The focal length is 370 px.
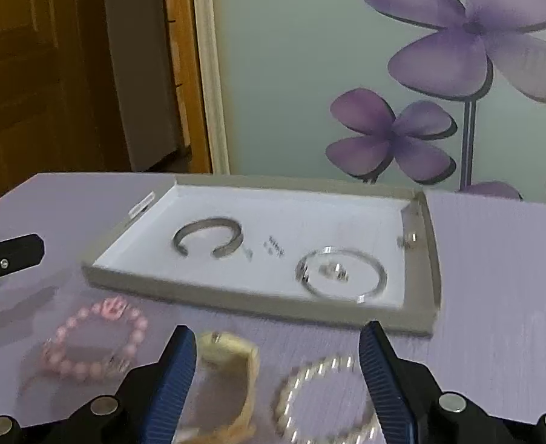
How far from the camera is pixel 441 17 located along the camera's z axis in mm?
580

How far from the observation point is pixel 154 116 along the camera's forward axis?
2.356 meters

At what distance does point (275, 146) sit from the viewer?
2.682ft

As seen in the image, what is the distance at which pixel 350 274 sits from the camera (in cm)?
30.3

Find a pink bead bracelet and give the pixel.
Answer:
(94, 344)

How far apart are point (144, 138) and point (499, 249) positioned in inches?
89.79

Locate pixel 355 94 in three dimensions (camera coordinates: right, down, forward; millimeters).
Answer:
(164, -259, 712)

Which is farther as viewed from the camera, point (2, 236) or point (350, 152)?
point (350, 152)

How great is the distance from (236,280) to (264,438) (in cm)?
14.5

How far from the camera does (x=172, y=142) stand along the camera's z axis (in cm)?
265.5

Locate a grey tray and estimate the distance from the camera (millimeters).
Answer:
[243,301], 261 millimeters

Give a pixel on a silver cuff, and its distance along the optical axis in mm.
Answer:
(210,236), 368 mm

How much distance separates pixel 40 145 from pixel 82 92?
36.5 centimetres

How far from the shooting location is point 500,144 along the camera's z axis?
2.187 feet

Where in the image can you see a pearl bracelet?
(321,414)

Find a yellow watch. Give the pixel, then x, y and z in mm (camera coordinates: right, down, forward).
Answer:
(228,389), at (-28, 104, 214)

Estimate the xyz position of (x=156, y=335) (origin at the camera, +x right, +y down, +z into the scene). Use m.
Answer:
(-0.086, 0.083, 0.257)

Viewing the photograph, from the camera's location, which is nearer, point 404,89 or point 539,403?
point 539,403

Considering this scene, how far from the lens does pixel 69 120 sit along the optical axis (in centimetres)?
148.4

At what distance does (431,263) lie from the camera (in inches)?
11.31

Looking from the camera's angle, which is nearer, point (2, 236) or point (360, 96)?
point (2, 236)

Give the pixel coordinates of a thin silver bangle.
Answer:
[342,277]

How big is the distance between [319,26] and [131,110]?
170.7 cm
